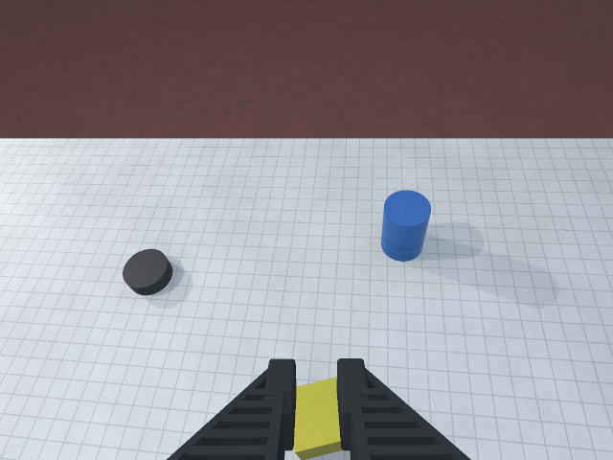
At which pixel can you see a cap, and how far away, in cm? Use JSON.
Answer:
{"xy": [147, 272], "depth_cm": 31.1}

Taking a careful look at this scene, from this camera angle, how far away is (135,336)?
0.968ft

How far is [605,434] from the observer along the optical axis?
23.3 cm

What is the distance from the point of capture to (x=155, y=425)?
0.260 meters

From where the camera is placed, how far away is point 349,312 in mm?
290

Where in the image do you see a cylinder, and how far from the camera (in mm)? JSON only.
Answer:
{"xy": [404, 224], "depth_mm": 274}

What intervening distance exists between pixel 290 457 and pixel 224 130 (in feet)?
4.965

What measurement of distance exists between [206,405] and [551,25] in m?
2.161

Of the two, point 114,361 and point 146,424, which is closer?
point 146,424

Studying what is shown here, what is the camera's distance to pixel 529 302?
28.1 centimetres

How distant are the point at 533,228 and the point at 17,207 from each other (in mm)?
436

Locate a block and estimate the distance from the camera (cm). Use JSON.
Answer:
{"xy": [317, 420], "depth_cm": 22.2}

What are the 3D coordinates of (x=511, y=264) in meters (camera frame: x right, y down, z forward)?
(0.146, 0.025, 0.299)

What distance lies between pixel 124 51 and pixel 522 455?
2297 millimetres

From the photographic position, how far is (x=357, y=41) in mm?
1893

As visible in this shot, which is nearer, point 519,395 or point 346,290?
point 519,395

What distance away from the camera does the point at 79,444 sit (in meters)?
0.258

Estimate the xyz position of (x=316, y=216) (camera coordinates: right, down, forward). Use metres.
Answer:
(0.008, -0.011, 0.341)

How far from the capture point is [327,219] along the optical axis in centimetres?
33.8

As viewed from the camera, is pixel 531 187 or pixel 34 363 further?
pixel 531 187
